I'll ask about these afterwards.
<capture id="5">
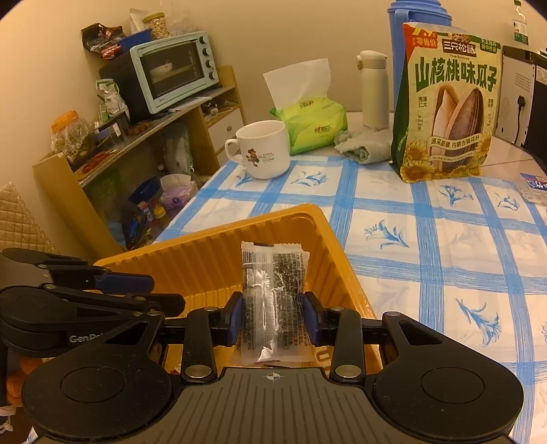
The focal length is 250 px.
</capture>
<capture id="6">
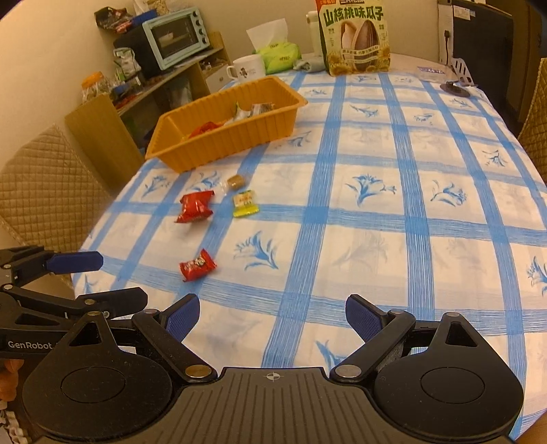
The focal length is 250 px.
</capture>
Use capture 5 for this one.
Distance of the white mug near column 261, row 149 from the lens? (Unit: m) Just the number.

0.384

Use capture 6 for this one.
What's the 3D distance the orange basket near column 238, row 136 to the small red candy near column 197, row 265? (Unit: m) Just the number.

0.230

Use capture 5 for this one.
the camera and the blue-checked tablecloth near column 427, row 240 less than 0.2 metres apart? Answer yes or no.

No

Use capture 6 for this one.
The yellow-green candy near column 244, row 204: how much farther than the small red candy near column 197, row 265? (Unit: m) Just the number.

0.051

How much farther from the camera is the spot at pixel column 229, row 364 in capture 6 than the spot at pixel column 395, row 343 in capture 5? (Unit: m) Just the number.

0.145

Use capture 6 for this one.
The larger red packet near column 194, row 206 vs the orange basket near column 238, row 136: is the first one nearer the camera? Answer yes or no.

Yes

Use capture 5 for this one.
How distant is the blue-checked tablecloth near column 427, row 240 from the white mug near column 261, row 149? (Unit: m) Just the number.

0.274

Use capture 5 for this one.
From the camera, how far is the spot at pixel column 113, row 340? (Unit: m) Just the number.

0.065

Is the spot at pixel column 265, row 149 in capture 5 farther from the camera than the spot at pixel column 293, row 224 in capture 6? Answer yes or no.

Yes

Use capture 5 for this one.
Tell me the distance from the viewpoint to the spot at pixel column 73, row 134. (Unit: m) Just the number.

0.626

